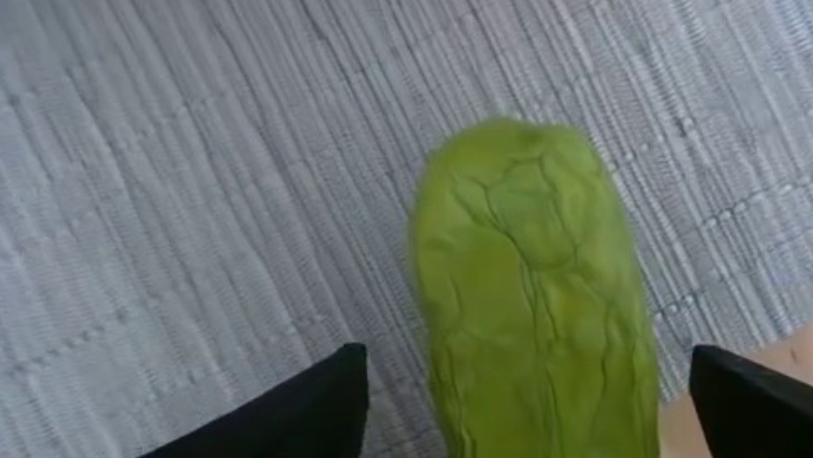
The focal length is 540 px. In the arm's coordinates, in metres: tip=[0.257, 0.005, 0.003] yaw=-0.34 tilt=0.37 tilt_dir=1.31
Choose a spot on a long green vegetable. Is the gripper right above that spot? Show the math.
Long green vegetable: at (540, 336)
Going straight down, the gripper lands at: (539, 364)
Error right in the image: about -0.001 m
Error up in the image: about 0.007 m
Image right, in the arm's axes = (cos(yaw), sin(yaw)) = (cos(-0.34), sin(-0.34)) = (0.943, -0.333)
Image up, in the arm's axes = (-sin(yaw), cos(yaw)) = (0.333, 0.943)
Move = error right * image right + error up * image up = -0.001 * (0.943, -0.333) + 0.007 * (0.333, 0.943) = (0.001, 0.007) m
New position = tip + move = (0.257, 0.005) + (0.001, 0.007) = (0.258, 0.012) m
Distance to move = sqrt(0.001^2 + 0.007^2) = 0.007 m
Lined up (within 0.02 m)? 0.007 < 0.02, so yes
